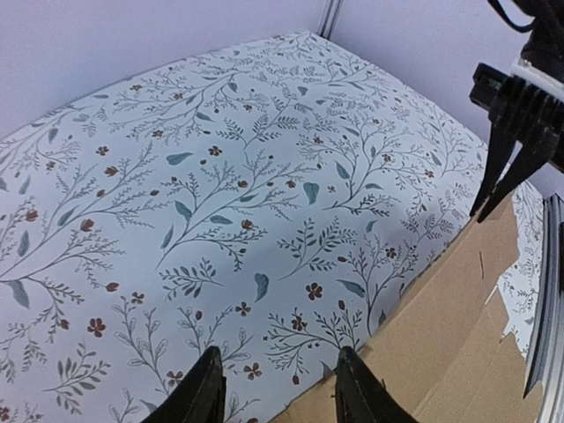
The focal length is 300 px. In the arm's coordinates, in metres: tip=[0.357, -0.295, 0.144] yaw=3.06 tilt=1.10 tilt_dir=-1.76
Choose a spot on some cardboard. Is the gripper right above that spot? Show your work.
Cardboard: at (441, 360)
Going straight down, the gripper lands at: (241, 385)
Gap right in the image ≈ 0.191 m
Gap up in the image ≈ 0.013 m
Image right, in the arm's axes = (cos(yaw), sin(yaw)) = (cos(3.06), sin(3.06)) = (-0.997, 0.082)
Image up, in the arm's axes = (-sin(yaw), cos(yaw)) = (-0.082, -0.997)
Move = gap right * image right + gap up * image up = 0.191 * (-0.997, 0.082) + 0.013 * (-0.082, -0.997) = (-0.191, 0.003) m
Goal = tip + move = (0.357, -0.295) + (-0.191, 0.003) = (0.166, -0.292) m
Distance to move = sqrt((-0.191)^2 + 0.003^2) = 0.191 m
Lined up (within 0.02 m)? 0.191 >= 0.02, so no
